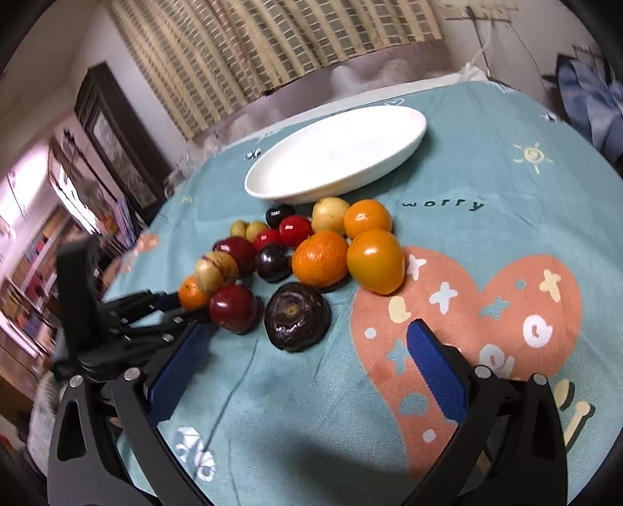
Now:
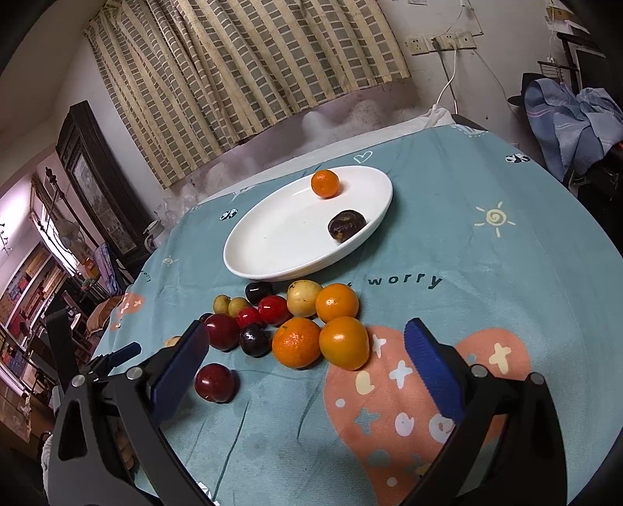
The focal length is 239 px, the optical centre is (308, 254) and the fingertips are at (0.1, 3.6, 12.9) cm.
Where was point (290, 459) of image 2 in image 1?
[302, 401]
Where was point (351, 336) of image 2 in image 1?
[385, 251]
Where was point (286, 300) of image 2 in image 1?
[311, 220]
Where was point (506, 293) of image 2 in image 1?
[551, 219]
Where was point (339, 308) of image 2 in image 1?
[371, 222]
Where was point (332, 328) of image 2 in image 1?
[362, 241]
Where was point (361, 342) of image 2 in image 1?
[396, 260]
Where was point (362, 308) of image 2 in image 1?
[395, 230]
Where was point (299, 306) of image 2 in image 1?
[325, 223]
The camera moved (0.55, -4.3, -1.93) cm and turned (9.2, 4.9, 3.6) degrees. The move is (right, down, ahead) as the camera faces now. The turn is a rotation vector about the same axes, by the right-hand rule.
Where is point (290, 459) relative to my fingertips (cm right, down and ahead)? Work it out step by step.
Match in image 1: (302, 401)
Lens distortion: too large to triangulate
Depth by eye ≈ 12.6 cm
Right of the camera ≈ -1.3 cm
Down from the camera ≈ 15.0 cm
Offset = (right, down, depth) - fingertips = (-1.3, 15.0, 12.6) - (0.1, 3.6, 12.9) = (-1.4, 11.4, -0.3) cm
Between the fingers? no
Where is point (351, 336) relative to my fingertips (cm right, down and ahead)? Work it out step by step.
Match in image 1: (385, 251)
Lens distortion: too large to triangulate
Depth by eye ≈ 16.1 cm
Right of the camera ≈ 3.0 cm
Down from the camera ≈ 5.9 cm
Offset = (right, down, depth) - fingertips = (3.0, 5.9, 16.1) - (0.1, 3.6, 12.9) = (2.9, 2.3, 3.2) cm
Between the fingers? no
